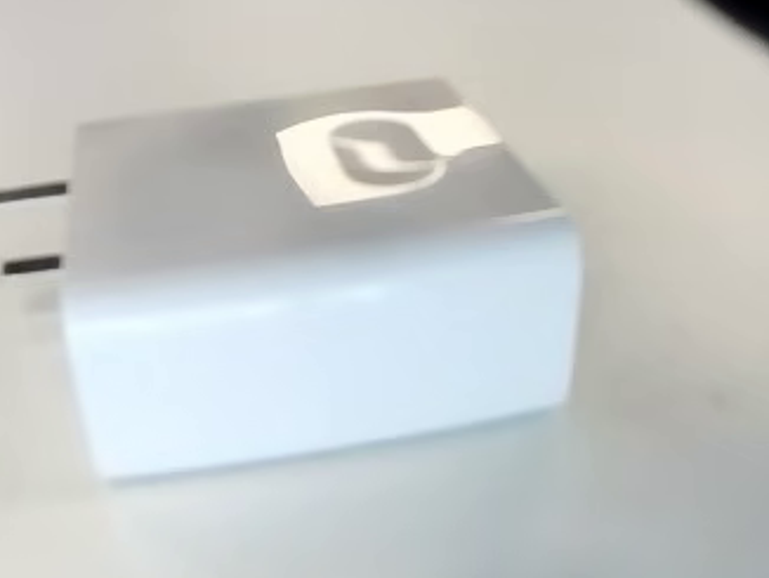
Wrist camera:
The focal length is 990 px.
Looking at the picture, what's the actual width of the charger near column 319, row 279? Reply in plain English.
The true width of the charger near column 319, row 279 is 6.4 cm.

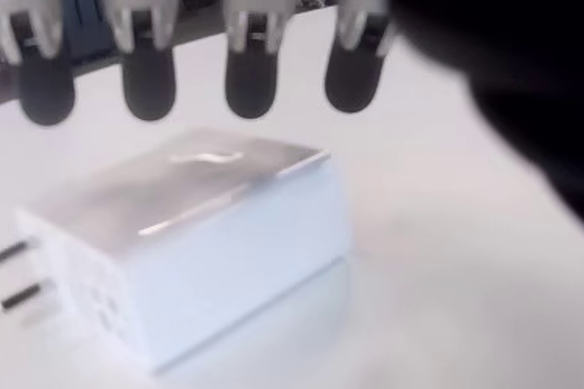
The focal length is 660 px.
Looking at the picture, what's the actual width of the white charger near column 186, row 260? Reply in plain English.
The true width of the white charger near column 186, row 260 is 7.1 cm.

